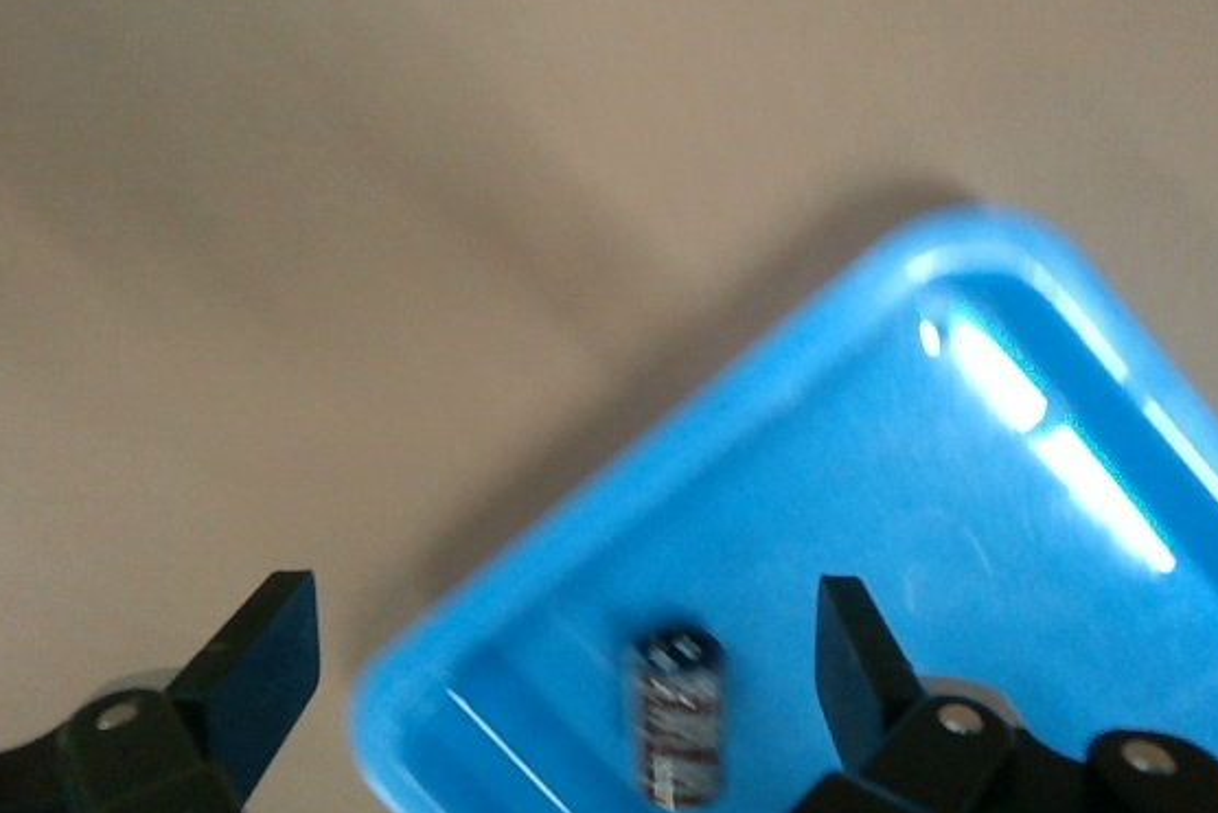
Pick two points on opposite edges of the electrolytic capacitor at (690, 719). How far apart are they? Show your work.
True span ≈ 2.5 cm
Edges: (638, 719), (721, 719)
Apparent span = 721 − 638 = 83 px
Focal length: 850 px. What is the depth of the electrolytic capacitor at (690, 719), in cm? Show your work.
Depth = focal length × true span / apparent span = 850 × 2.5 / 83 = 25.6 cm
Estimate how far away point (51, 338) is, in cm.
27.9
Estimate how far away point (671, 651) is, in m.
0.256
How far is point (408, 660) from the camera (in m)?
0.251
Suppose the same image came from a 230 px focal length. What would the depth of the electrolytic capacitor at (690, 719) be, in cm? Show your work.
Depth = focal length × true span / apparent span = 230 × 2.5 / 83 = 6.9 cm
